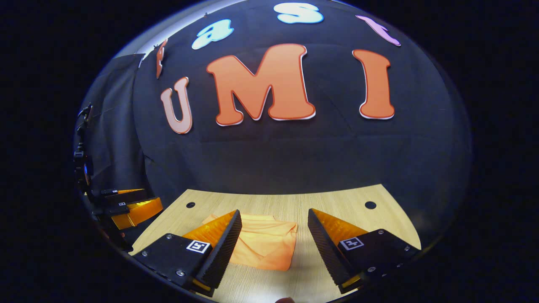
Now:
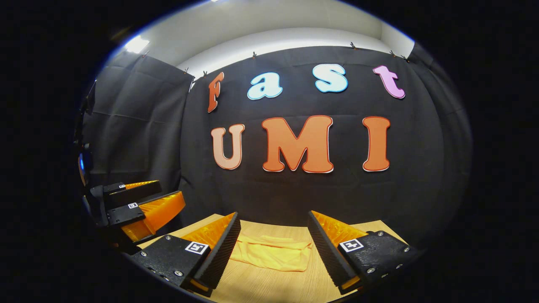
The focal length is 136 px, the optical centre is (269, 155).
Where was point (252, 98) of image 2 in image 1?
[197, 47]
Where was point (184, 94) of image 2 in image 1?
[133, 72]
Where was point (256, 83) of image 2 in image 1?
[202, 34]
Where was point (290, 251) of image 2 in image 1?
[270, 238]
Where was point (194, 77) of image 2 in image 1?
[145, 54]
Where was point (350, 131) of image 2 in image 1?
[336, 62]
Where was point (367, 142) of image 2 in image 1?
[363, 78]
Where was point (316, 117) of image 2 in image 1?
[281, 46]
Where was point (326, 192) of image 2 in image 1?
[310, 147]
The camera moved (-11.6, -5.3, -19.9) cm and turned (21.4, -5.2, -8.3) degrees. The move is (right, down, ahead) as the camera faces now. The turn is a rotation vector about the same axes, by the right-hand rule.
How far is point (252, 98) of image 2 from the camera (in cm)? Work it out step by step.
Same point in image 1: (197, 47)
Lens distortion: too large to triangulate
Estimated depth ≈ 77.7 cm
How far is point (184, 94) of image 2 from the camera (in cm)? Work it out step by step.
Same point in image 1: (133, 72)
Lens distortion: too large to triangulate
Estimated depth ≈ 85.1 cm
